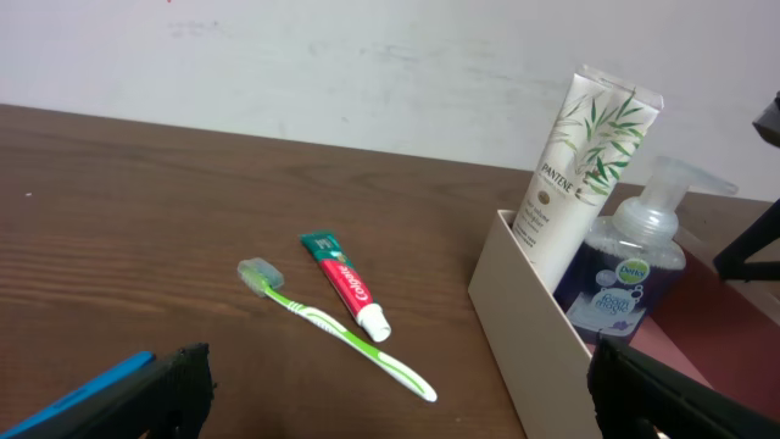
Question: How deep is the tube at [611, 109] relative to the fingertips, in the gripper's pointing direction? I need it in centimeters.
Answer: Still 17.3 cm.

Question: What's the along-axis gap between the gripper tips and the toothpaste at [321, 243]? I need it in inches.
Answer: About 10.1 in.

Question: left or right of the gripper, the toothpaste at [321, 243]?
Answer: The answer is left.

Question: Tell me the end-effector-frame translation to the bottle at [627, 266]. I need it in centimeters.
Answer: The fingertips will meet the bottle at [627, 266] after a gripper-frame move of 18.1 cm right, 9.3 cm down and 18.6 cm forward.

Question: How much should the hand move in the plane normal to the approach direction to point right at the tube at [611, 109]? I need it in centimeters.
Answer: The alignment correction needed for the tube at [611, 109] in the tool frame is 13.3 cm right and 2.8 cm up.

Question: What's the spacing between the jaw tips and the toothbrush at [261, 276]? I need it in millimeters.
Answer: 255 mm.

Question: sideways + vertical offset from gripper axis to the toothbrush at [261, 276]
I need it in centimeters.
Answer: To center the toothbrush at [261, 276] on the tool axis, the gripper moves 10.8 cm left and 11.3 cm down.

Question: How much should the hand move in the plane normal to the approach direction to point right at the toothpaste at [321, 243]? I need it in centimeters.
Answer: The sideways and vertical offset from the gripper's axis to the toothpaste at [321, 243] is 6.8 cm left and 11.3 cm down.

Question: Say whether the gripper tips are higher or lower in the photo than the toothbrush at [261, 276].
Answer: The gripper tips are lower in the photo.

